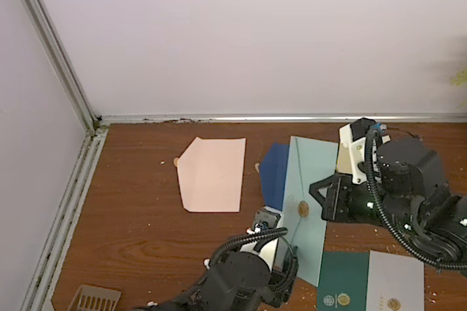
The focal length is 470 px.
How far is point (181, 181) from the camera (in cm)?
108.9
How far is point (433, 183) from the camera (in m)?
0.536
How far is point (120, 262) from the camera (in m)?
0.989
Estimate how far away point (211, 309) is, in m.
0.556
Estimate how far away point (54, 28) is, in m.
1.057
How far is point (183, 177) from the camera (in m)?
1.093
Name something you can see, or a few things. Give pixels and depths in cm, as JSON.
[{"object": "pink envelope", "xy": [211, 171], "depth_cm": 112.9}]
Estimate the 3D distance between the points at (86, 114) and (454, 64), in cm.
93.2
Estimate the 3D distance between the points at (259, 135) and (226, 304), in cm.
69.5
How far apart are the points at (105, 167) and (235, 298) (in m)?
0.726
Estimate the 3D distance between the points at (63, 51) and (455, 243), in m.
0.982
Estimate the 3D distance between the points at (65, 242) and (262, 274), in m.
0.659
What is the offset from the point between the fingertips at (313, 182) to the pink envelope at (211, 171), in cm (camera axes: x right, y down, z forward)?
-22.3, -1.0, 39.9
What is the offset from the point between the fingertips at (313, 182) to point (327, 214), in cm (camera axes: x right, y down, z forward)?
1.5, 3.8, -9.3
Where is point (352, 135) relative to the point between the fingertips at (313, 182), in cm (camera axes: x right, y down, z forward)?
5.1, -6.9, -6.0
